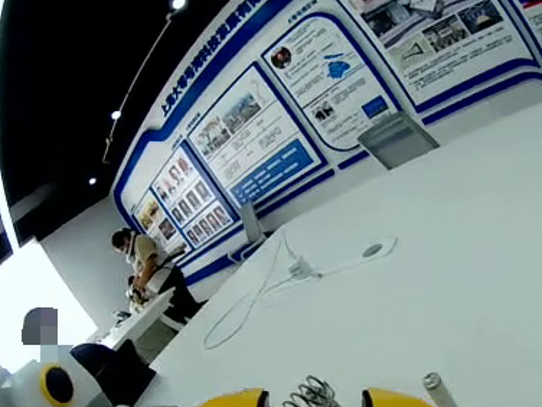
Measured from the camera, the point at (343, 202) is 1.04 m away.
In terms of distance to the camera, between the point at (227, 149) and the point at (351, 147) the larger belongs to the point at (227, 149).
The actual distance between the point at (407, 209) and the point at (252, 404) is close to 0.58 m.
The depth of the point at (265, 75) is 2.36 m.
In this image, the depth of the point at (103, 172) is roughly 4.48 m.
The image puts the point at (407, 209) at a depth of 0.59 m.
